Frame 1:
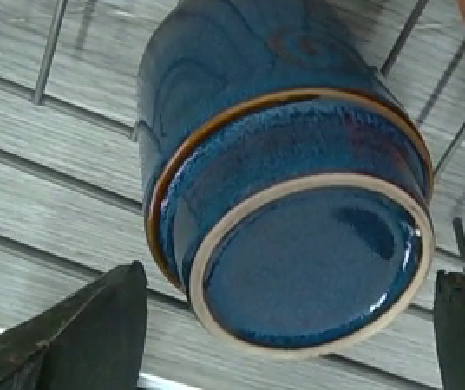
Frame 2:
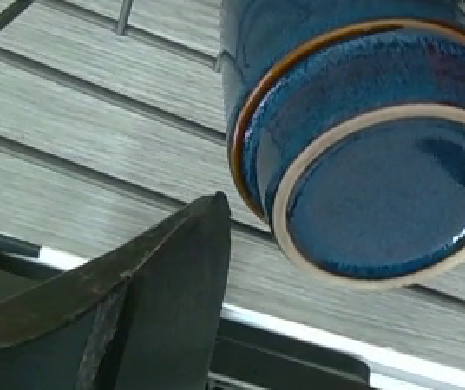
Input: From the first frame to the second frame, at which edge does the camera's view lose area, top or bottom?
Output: top
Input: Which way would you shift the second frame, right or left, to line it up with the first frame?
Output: left
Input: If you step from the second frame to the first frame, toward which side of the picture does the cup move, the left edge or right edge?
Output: left edge
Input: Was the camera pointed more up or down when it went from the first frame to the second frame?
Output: down
